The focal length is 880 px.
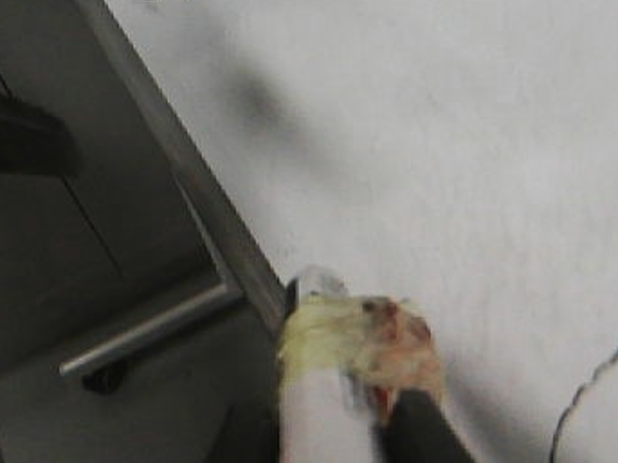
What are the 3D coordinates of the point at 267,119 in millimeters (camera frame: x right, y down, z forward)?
(-19, -52, 411)

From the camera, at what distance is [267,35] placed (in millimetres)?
416

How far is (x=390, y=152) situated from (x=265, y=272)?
9.3 cm

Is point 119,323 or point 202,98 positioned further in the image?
point 119,323

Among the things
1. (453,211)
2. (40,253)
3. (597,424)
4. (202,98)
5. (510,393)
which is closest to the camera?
(597,424)

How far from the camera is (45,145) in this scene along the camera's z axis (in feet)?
0.704

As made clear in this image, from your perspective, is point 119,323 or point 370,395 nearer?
point 370,395

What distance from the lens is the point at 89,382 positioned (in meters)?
1.523

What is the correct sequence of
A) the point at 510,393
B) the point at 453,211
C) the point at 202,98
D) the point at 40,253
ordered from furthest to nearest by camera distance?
the point at 40,253, the point at 202,98, the point at 453,211, the point at 510,393

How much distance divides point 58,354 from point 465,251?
1346mm

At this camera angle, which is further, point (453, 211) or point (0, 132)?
point (453, 211)

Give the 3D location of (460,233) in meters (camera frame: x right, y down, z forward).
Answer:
(0.053, 0.001, 0.309)

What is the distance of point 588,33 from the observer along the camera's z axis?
272 millimetres

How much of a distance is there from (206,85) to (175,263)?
3.718ft

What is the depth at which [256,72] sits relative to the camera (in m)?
0.420

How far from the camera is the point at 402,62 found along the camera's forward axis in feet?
1.112

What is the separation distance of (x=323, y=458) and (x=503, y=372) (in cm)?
20.4

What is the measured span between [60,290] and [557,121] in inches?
52.81

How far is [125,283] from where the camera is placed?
1556 millimetres

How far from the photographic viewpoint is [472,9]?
1.028 feet

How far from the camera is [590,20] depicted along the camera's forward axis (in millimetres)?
272

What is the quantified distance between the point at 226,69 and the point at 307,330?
0.325 meters

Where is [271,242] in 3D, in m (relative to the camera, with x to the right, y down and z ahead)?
(-0.017, 0.005, 0.401)
